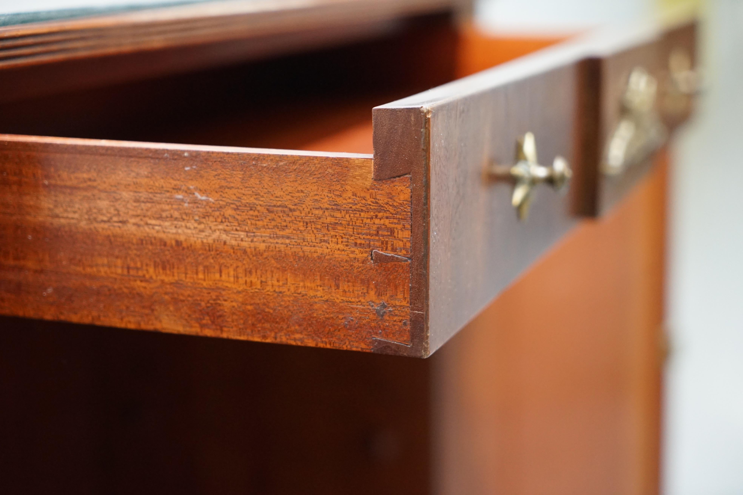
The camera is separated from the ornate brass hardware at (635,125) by 32 in.
